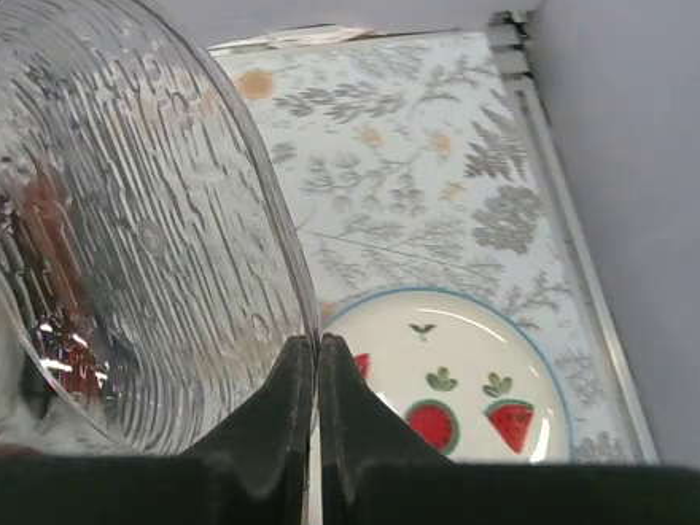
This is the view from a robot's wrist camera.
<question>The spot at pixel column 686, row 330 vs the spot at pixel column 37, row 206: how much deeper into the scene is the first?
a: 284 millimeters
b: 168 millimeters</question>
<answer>a</answer>
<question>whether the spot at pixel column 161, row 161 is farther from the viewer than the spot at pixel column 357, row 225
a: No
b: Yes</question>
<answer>a</answer>
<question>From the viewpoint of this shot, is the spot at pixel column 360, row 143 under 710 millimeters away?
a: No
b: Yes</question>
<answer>b</answer>
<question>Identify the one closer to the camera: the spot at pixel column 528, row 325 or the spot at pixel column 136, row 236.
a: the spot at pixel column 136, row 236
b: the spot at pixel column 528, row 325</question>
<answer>a</answer>
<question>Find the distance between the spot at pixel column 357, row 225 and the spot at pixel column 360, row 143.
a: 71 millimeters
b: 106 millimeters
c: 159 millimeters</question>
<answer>a</answer>
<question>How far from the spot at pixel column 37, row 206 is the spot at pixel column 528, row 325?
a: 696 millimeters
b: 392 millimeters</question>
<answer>b</answer>
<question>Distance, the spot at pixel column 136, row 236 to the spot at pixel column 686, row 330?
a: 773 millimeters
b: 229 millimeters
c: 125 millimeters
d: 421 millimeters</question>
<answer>d</answer>
